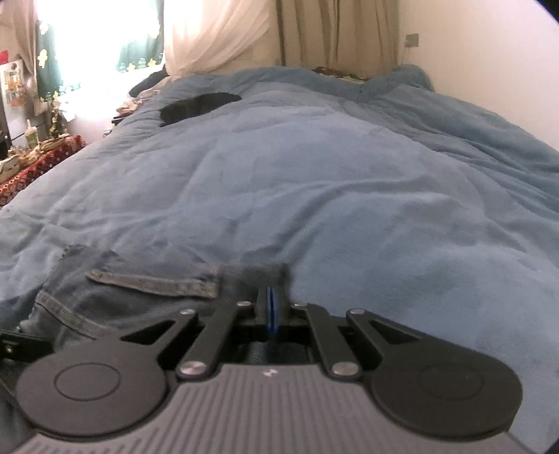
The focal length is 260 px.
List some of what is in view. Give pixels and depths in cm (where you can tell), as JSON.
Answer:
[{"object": "jeans", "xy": [139, 297], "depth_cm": 15.9}, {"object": "cluttered side table", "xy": [35, 157]}]

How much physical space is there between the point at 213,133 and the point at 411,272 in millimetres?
513

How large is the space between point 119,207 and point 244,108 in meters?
0.595

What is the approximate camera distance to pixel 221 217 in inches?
9.33

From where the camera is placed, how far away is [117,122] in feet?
5.228

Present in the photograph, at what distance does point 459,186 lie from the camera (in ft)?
0.900

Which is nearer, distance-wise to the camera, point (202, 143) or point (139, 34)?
point (202, 143)

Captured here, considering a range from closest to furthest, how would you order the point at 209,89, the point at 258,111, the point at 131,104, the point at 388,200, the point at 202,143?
the point at 388,200
the point at 202,143
the point at 258,111
the point at 209,89
the point at 131,104

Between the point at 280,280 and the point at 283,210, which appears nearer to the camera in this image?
the point at 280,280

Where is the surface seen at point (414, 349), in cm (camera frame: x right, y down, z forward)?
(4.3, 3.5, 6.4)

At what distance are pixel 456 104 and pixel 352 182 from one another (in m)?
0.849

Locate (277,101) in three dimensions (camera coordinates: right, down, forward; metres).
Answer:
(0.021, -0.437, 0.795)

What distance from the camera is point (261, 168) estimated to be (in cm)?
30.7

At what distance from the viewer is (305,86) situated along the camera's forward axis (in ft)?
4.066

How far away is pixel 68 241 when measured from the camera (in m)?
0.259

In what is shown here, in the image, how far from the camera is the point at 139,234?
0.247 m

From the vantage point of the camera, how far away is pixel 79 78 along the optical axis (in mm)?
1546

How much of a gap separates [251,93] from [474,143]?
3.093ft
